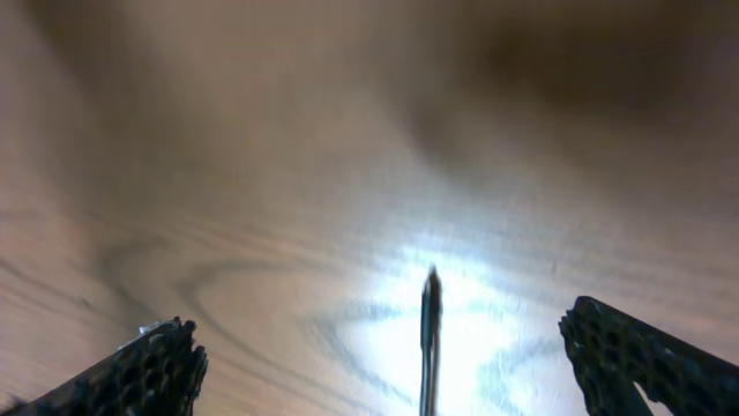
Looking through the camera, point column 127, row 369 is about 74mm away.
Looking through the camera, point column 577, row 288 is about 171mm away.
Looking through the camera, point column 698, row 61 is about 144mm away.
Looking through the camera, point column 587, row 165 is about 163mm away.
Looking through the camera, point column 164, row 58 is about 240mm away.
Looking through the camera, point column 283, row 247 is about 226mm away.
